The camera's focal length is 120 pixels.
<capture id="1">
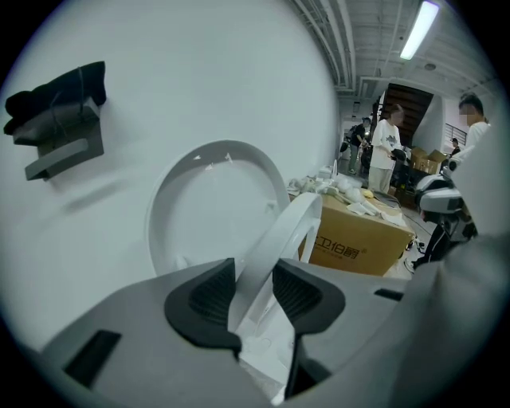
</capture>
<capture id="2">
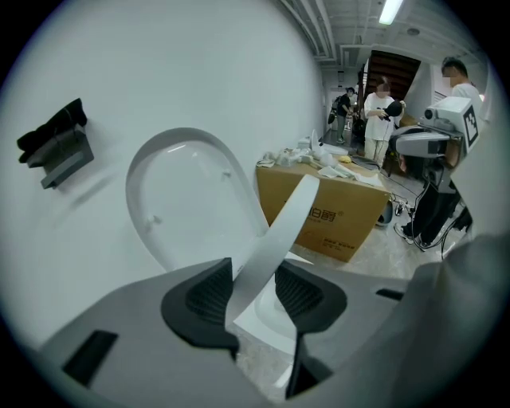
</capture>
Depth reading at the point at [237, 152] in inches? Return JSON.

{"value_in": 25.3}

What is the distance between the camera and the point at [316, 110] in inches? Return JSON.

{"value_in": 81.6}

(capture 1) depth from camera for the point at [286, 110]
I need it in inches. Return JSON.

{"value_in": 23.3}

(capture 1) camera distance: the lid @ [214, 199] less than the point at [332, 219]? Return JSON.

{"value": true}

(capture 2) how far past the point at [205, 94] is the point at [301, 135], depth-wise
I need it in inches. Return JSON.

{"value_in": 41.5}

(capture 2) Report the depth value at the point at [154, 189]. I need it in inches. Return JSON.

{"value_in": 9.1}

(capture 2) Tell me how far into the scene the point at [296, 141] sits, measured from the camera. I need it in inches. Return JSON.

{"value_in": 53.1}

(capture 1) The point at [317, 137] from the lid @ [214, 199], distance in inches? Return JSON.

{"value_in": 56.7}

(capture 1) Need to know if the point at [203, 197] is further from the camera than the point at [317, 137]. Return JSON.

{"value": false}

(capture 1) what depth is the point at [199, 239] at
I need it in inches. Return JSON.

{"value_in": 7.5}

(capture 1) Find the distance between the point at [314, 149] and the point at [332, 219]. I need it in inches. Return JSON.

{"value_in": 35.4}

